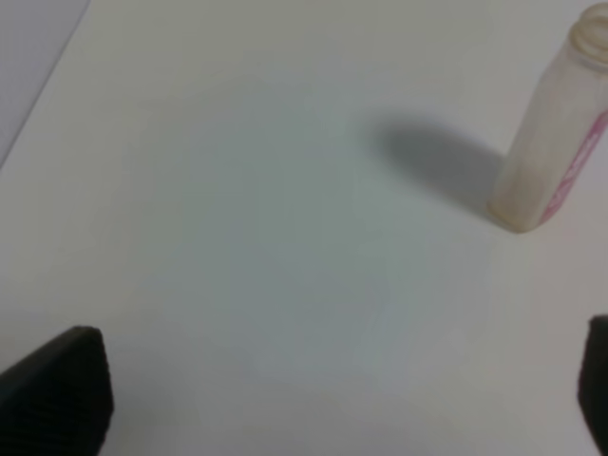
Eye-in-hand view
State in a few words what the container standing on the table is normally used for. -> Holding a drink or other liquid
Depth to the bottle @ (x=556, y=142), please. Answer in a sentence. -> Looking through the camera, the bottle @ (x=556, y=142) is about 336 mm away.
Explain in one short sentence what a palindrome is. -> A palindrome is a word or phrase that reads the same forwards and backwards.
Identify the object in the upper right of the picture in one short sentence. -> It is a pale bottle with a pink strip on its side.
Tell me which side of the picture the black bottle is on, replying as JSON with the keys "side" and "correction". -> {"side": "right", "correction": "The bottle is whitish, not black."}
